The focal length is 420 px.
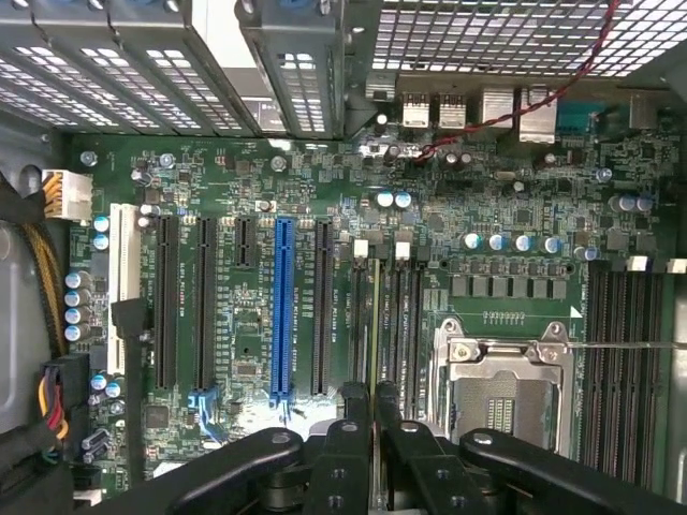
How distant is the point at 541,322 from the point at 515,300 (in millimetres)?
18

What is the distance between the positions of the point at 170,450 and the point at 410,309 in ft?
0.489

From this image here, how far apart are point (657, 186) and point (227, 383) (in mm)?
251

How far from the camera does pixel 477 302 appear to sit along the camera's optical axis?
0.222 metres

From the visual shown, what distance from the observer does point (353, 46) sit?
0.527 ft

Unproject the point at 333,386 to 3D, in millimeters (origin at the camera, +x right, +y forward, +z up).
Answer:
(-5, 222, -65)

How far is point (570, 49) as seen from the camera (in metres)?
0.158

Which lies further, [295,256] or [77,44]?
[295,256]

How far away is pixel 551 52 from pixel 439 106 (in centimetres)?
5.6

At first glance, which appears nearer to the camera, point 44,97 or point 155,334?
point 44,97

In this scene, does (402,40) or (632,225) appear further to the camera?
(632,225)

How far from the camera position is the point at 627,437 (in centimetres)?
22.3

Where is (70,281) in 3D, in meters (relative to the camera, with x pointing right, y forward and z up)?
(-0.140, 0.215, -0.010)

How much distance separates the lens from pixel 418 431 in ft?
0.355

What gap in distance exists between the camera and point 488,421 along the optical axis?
0.726 feet

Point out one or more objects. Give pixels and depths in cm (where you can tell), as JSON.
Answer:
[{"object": "ram", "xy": [373, 322]}, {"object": "empty CPU socket", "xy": [498, 393], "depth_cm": 22.1}]

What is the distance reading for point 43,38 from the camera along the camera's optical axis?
120mm

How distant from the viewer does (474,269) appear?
221mm
